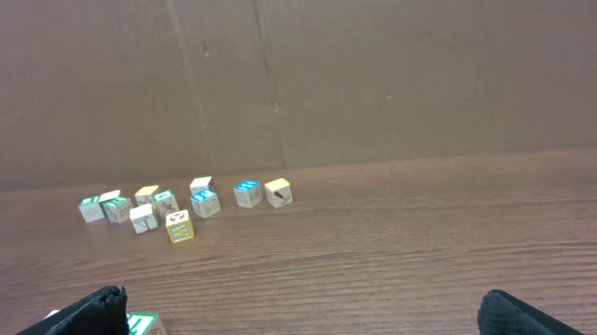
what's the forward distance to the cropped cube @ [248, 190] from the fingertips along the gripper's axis 0.402 m
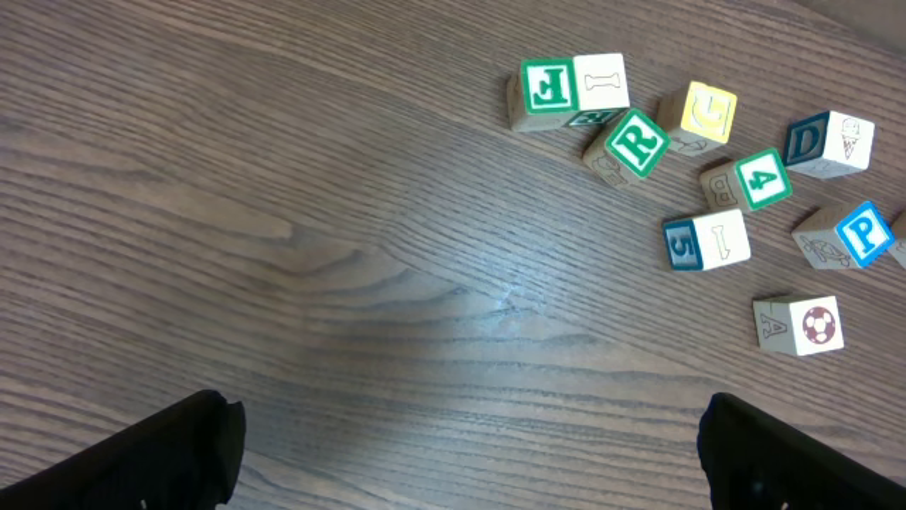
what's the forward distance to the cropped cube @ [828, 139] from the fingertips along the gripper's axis 0.201 m
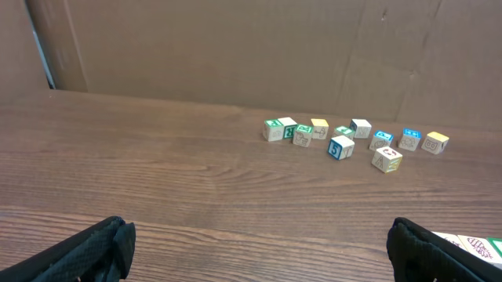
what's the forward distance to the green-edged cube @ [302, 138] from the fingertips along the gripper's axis 0.356 m
